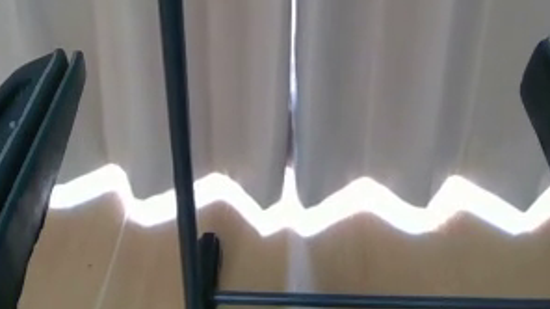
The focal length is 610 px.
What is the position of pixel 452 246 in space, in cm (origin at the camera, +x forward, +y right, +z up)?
(101.1, 28.8, -14.7)

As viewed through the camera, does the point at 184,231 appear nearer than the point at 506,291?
Yes

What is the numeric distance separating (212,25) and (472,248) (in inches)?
21.75

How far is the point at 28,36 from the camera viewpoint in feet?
2.99

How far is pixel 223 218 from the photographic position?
3.453ft

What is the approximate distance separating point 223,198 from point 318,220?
171 mm

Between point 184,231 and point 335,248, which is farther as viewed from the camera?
point 335,248

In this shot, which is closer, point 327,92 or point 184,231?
point 184,231

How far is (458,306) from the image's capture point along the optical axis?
3.034 feet

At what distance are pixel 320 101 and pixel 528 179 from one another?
37.7 centimetres

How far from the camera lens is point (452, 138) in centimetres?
98.4

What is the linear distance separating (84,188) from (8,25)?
12.71 inches

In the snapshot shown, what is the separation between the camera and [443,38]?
84.8cm

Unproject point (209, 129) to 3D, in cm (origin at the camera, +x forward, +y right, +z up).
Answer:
(102.5, -11.4, 4.6)

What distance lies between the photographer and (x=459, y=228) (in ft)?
3.41

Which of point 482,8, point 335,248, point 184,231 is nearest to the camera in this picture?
point 184,231

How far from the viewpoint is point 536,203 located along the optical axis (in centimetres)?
105.2

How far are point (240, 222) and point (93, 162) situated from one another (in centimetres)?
28.7

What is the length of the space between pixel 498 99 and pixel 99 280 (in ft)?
2.22

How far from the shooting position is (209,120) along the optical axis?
1.01 metres

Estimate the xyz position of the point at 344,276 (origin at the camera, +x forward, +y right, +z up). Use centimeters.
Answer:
(97.1, 10.7, -18.7)

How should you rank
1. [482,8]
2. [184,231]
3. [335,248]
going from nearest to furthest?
[184,231] → [482,8] → [335,248]

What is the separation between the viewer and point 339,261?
98.9 cm
